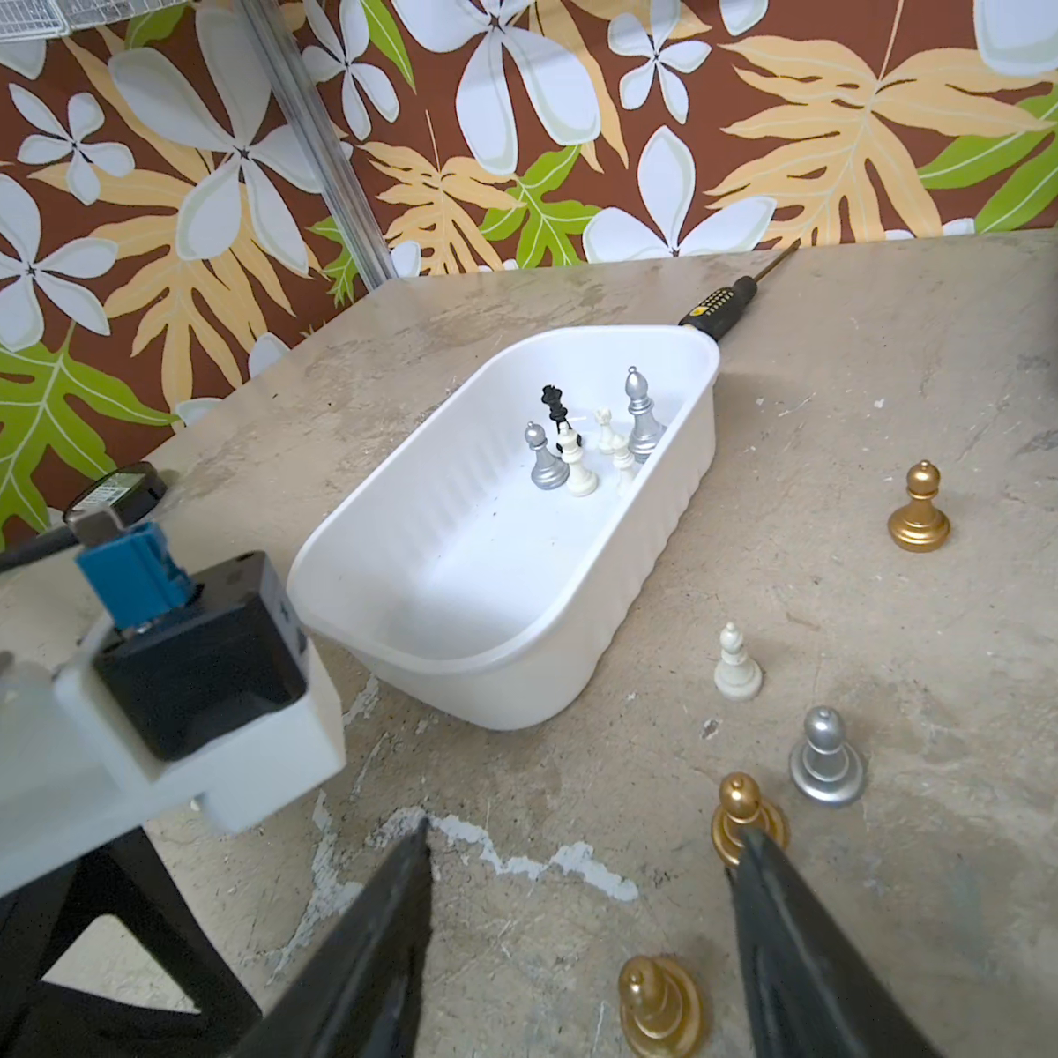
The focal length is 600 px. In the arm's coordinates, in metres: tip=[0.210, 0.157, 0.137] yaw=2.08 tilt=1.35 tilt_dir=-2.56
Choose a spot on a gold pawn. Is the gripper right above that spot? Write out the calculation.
Gold pawn: at (660, 1009)
Going straight down, the gripper lands: below the picture
Gap right in the picture: about -0.008 m
Gap up in the picture: about 0.007 m
Picture right, in the arm's axes = (cos(yaw), sin(yaw)) = (cos(2.08), sin(2.08)) = (-0.487, 0.873)
Picture up, in the arm's axes = (-sin(yaw), cos(yaw)) = (-0.873, -0.487)
Move = gap right * picture right + gap up * picture up = -0.008 * (-0.487, 0.873) + 0.007 * (-0.873, -0.487) = (-0.002, -0.010) m
Goal = tip + move = (0.210, 0.157) + (-0.002, -0.010) = (0.208, 0.147) m
Length of the move = sqrt((-0.002)^2 + (-0.010)^2) = 0.010 m
Lined up (within 0.02 m)? 0.010 < 0.02, so yes
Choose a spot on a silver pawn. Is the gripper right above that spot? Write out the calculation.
Silver pawn: at (825, 757)
Going straight down, the gripper lands: below the picture
Gap right in the picture: about 0.055 m
Gap up in the picture: about 0.070 m
Picture right, in the arm's axes = (cos(yaw), sin(yaw)) = (cos(2.08), sin(2.08)) = (-0.487, 0.873)
Picture up, in the arm's axes = (-sin(yaw), cos(yaw)) = (-0.873, -0.487)
Move = gap right * picture right + gap up * picture up = 0.055 * (-0.487, 0.873) + 0.070 * (-0.873, -0.487) = (-0.088, 0.014) m
Goal = tip + move = (0.210, 0.157) + (-0.088, 0.014) = (0.122, 0.171) m
Length of the move = sqrt((-0.088)^2 + 0.014^2) = 0.089 m
Lined up (within 0.02 m)? 0.089 >= 0.02, so no
